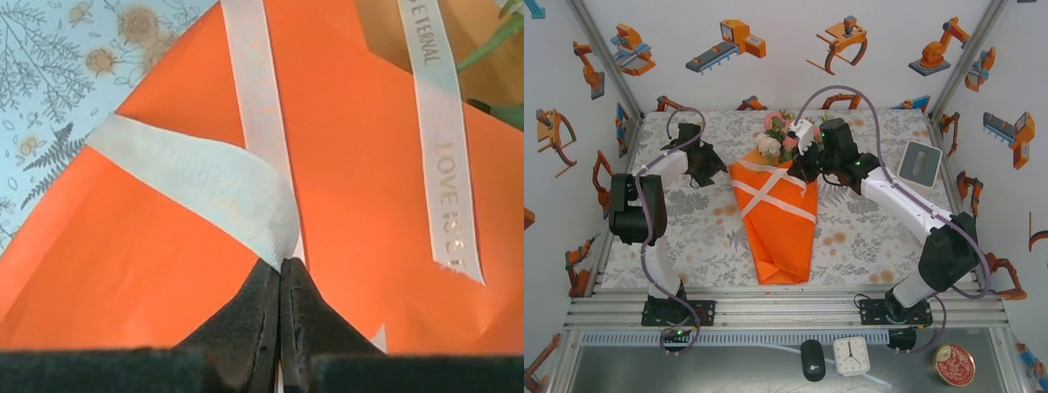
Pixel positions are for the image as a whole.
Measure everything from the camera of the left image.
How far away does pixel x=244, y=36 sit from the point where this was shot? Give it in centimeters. 33.8 cm
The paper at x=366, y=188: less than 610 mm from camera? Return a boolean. true
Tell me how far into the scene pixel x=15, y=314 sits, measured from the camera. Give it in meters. 0.318 m
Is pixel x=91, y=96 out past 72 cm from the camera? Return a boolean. false
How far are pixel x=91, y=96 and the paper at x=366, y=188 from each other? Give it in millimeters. 219 mm
